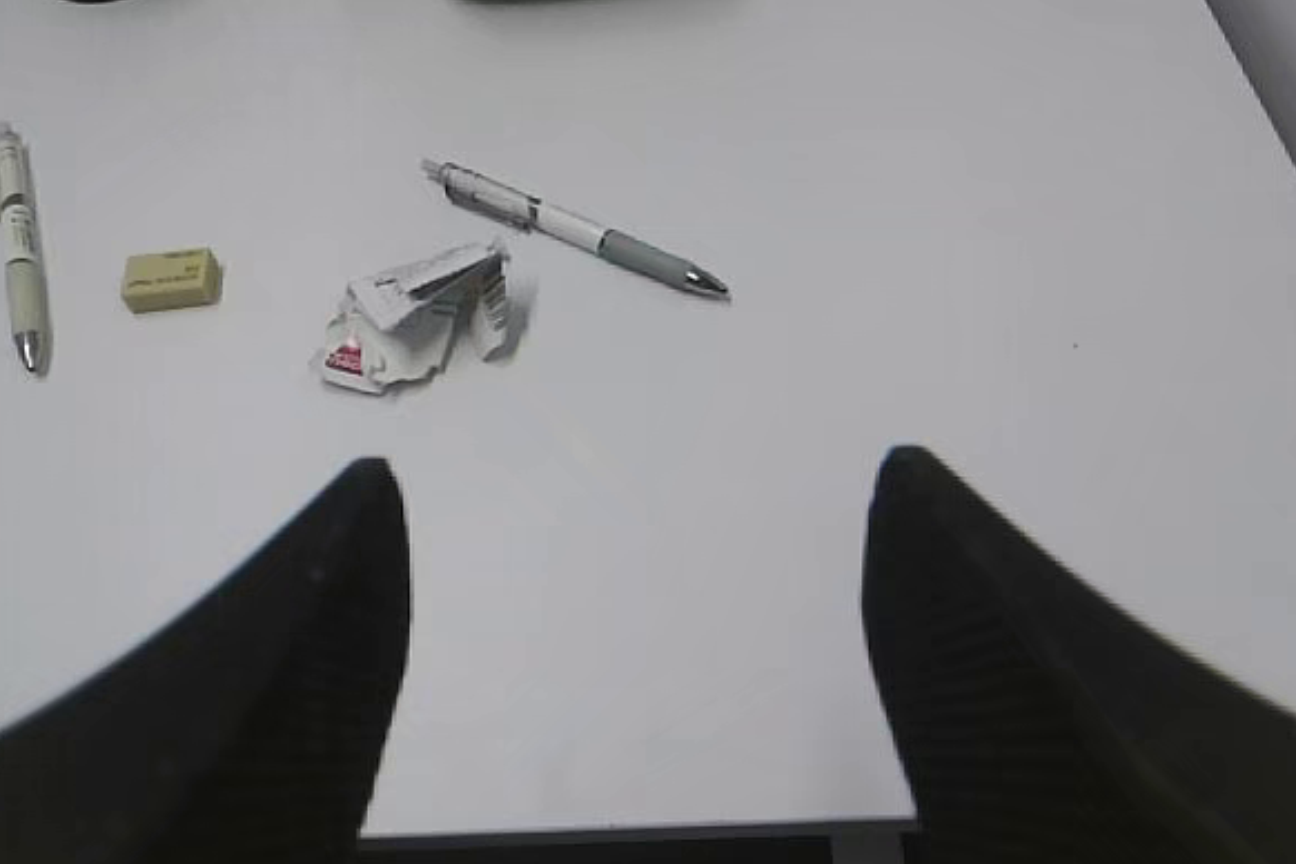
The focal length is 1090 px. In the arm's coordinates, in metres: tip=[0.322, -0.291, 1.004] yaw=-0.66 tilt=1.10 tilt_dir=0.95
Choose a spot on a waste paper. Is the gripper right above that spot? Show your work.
Waste paper: pixel (417, 317)
Going straight down, the gripper lands: below the picture
Offset right in the picture ~ -0.092 m
Offset up in the picture ~ 0.194 m
Picture right, in the arm's axes = (cos(yaw), sin(yaw)) = (cos(-0.66), sin(-0.66)) = (0.790, -0.613)
Picture up, in the arm's axes = (-sin(yaw), cos(yaw)) = (0.613, 0.790)
Move = offset right * picture right + offset up * picture up = -0.092 * (0.790, -0.613) + 0.194 * (0.613, 0.790) = (0.046, 0.210) m
New position = tip + move = (0.322, -0.291) + (0.046, 0.210) = (0.368, -0.081) m
Length of the move = sqrt(0.046**2 + 0.210**2) = 0.215 m
Lined up (within 0.02 m)? 0.215 >= 0.02, so no
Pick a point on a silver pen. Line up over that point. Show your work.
Silver pen: pixel (575, 228)
Going straight down, the gripper lands: below the picture
Offset right in the picture ~ -0.036 m
Offset up in the picture ~ 0.242 m
Picture right, in the arm's axes = (cos(yaw), sin(yaw)) = (cos(-0.66), sin(-0.66)) = (0.790, -0.613)
Picture up, in the arm's axes = (-sin(yaw), cos(yaw)) = (0.613, 0.790)
Move = offset right * picture right + offset up * picture up = -0.036 * (0.790, -0.613) + 0.242 * (0.613, 0.790) = (0.120, 0.213) m
New position = tip + move = (0.322, -0.291) + (0.120, 0.213) = (0.442, -0.078) m
Length of the move = sqrt(0.120**2 + 0.213**2) = 0.244 m
Lined up before the move (within 0.02 m)? 0.244 >= 0.02, so no
